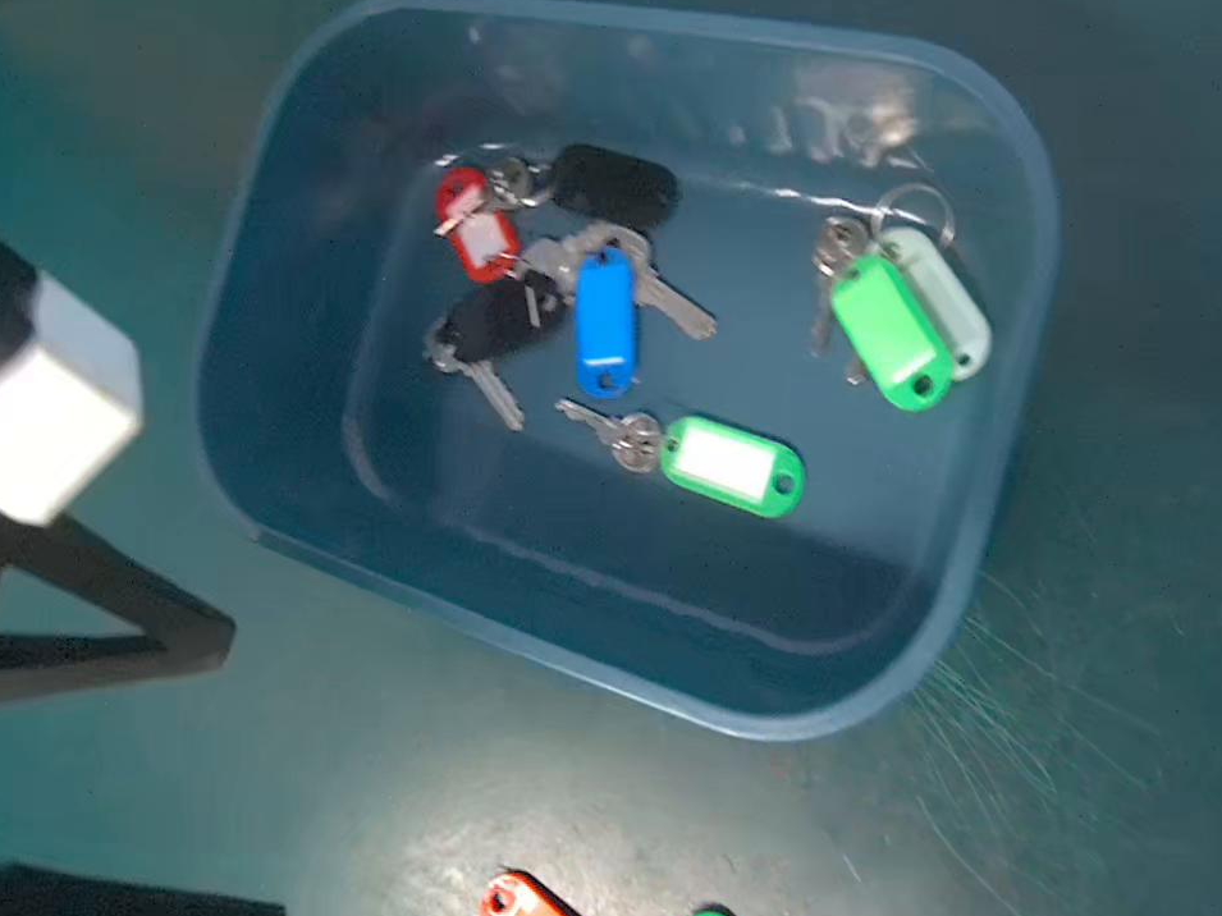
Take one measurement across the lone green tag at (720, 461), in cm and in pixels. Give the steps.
Physical span ≈ 4.8 cm
Edges: (664, 443), (802, 489)
Span in the image = sqrt((802 - 664)^2 + (489 - 443)^2) = 145 px
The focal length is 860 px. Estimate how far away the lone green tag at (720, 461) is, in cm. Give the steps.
Depth = focal length * physical span / span in the image = 860 * 4.8 / 145 = 28.5 cm
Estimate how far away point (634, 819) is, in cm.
28.2
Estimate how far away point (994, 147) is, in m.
0.22
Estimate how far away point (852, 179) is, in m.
0.27
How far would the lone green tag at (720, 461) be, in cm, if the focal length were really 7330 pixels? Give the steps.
Depth = focal length * physical span / span in the image = 7330 * 4.8 / 145 = 242.6 cm
